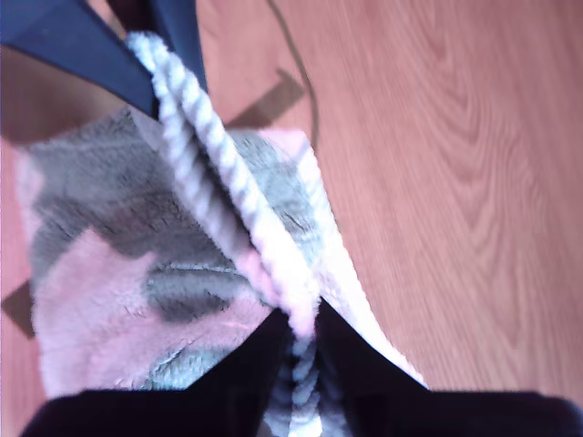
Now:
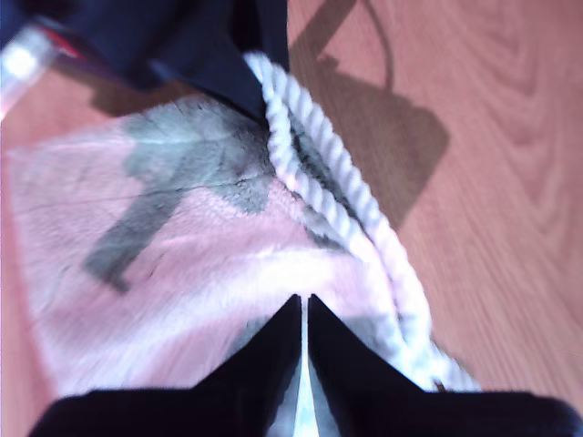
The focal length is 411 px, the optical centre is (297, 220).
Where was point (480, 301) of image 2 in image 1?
[426, 304]
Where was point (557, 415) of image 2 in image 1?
on the gripper
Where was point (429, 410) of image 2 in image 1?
on the gripper
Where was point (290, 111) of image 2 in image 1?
moved
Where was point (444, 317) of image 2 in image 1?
[397, 314]
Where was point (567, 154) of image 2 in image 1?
[498, 192]
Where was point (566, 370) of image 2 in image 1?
[489, 364]
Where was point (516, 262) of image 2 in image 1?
[455, 274]
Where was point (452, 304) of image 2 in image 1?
[404, 304]
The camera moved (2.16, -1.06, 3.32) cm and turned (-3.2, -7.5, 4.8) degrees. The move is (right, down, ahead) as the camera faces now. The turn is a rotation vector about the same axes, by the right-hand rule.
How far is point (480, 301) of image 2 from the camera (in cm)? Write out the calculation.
Same point in image 1: (426, 304)
Lens distortion: small
With the camera's turn undone = (426, 304) rotated by (3.2, 7.5, -4.8) degrees = (492, 270)
Parallax in y = 270 - 301 = -31 px
Pixels from centre = 270 - 220 = 50 px
Depth = (focal length * move down - pixels from centre * move ahead) / parallax = (411 * (-1.06) - 50 * 3.32) / (-31) = (-435.66 - 166) / (-31) = -601.66 / (-31) = 19.4 cm
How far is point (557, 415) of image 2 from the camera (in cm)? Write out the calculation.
Same point in image 1: it moves with the camera, so can't triangulate
Depth by eye: about 5.3 cm
